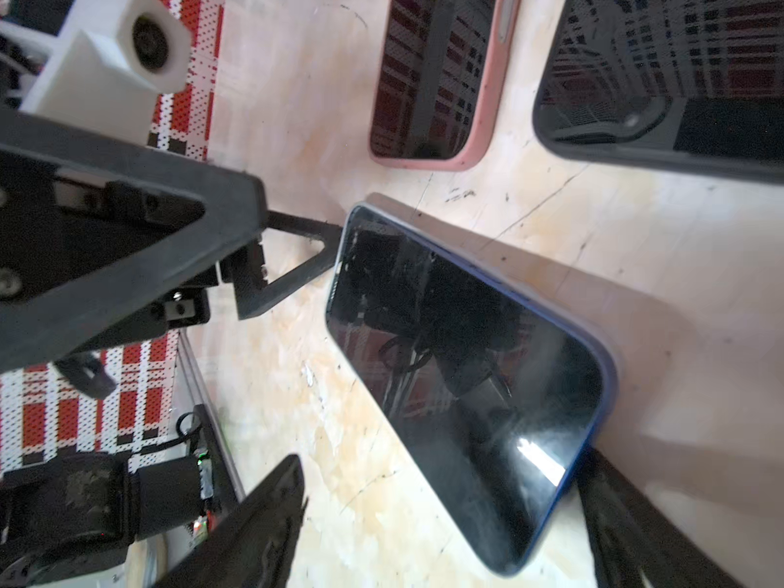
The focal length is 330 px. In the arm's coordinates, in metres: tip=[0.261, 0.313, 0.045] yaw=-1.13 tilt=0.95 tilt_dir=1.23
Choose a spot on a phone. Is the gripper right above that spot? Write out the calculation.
Phone: pixel (493, 382)
Going straight down, the gripper lands at: (475, 457)
Offset right in the picture ~ 0.009 m
Offset up in the picture ~ 0.023 m
Picture right, in the arm's axes = (cos(yaw), sin(yaw)) = (cos(-1.13), sin(-1.13)) = (0.427, -0.904)
Picture up, in the arm's axes = (-sin(yaw), cos(yaw)) = (0.904, 0.427)
Move = offset right * picture right + offset up * picture up = 0.009 * (0.427, -0.904) + 0.023 * (0.904, 0.427) = (0.025, 0.002) m
Goal = tip + move = (0.261, 0.313) + (0.025, 0.002) = (0.286, 0.315) m
Length of the move = sqrt(0.025**2 + 0.002**2) = 0.025 m
Lined up (within 0.02 m)? 0.025 >= 0.02, so no
